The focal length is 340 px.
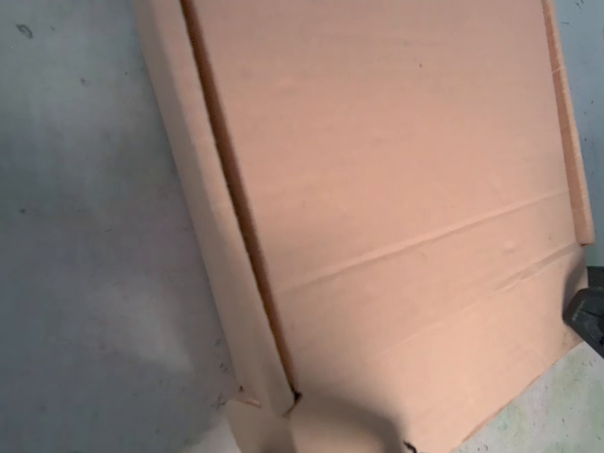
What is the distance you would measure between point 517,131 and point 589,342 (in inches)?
3.44

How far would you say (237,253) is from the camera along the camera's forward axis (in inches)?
3.00

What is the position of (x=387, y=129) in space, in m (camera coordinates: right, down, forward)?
(0.024, -0.025, 0.099)

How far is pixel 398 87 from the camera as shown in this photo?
10.3 centimetres

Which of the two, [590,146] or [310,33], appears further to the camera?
[590,146]

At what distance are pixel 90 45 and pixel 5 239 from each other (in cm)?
5.6

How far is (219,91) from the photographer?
0.080 meters

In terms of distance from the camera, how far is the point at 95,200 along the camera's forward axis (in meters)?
0.107

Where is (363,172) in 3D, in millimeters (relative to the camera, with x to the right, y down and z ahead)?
(17, -13, 94)

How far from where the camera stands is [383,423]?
87mm

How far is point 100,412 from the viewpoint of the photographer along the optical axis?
0.098 m

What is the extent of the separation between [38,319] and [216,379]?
0.050m

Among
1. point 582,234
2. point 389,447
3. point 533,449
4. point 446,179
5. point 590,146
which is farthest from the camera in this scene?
point 590,146

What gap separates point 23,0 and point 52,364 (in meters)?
0.091

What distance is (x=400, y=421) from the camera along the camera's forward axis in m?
0.089

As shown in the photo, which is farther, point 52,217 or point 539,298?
point 539,298

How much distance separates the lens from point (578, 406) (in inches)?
7.66

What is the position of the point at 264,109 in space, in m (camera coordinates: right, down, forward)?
(-0.008, -0.024, 0.084)

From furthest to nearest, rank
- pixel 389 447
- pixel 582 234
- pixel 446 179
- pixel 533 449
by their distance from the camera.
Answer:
1. pixel 533 449
2. pixel 582 234
3. pixel 446 179
4. pixel 389 447

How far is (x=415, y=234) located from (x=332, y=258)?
3.0cm

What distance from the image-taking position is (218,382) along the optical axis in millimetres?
111

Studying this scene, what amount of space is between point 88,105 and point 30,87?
13mm

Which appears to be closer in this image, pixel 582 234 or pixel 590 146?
pixel 582 234
